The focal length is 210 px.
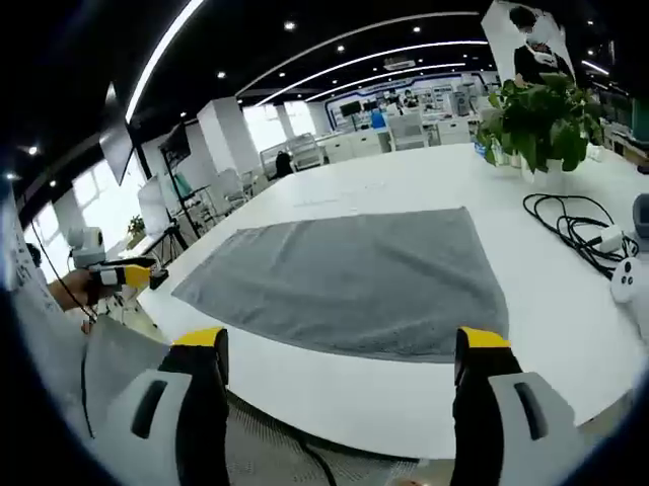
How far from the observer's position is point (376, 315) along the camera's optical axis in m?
0.257

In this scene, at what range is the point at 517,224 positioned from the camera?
290 millimetres

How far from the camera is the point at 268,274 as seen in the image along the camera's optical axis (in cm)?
41.4

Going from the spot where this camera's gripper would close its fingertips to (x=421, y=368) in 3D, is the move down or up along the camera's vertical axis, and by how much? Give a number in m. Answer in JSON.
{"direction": "down", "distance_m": 0.080}

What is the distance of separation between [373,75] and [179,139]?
6.088m

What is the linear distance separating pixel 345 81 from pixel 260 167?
4361 mm

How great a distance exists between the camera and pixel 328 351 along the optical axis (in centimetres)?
23.1

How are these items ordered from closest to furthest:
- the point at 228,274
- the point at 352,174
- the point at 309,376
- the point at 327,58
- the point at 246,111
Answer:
the point at 309,376, the point at 228,274, the point at 352,174, the point at 327,58, the point at 246,111

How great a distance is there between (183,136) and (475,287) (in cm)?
225.5

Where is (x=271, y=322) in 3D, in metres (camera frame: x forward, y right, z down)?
(0.299, -0.097, 0.132)

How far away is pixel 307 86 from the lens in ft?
17.836

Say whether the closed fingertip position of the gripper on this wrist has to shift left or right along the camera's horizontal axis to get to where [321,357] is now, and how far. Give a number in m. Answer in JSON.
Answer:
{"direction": "left", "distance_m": 0.026}

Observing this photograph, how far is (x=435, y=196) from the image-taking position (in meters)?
0.483

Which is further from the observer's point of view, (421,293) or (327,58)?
(327,58)

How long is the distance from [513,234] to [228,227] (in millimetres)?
925

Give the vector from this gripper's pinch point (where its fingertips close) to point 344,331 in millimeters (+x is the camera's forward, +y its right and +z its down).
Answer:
(123, 1, 65)

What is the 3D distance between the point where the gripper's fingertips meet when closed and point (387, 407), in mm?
118

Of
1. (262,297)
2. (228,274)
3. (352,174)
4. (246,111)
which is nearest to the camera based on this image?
(262,297)

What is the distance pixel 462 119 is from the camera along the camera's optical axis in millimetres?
2079

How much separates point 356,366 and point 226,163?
4964 mm

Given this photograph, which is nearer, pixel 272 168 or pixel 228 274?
pixel 228 274

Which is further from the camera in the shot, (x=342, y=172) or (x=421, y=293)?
(x=342, y=172)

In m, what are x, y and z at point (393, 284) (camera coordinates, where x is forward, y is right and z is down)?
(0.294, 0.085, 0.069)

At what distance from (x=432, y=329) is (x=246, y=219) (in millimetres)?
786

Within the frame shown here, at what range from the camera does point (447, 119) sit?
217.5 centimetres

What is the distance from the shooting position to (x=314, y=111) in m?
5.943

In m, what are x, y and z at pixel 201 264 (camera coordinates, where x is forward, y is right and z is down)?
(0.573, -0.417, 0.090)
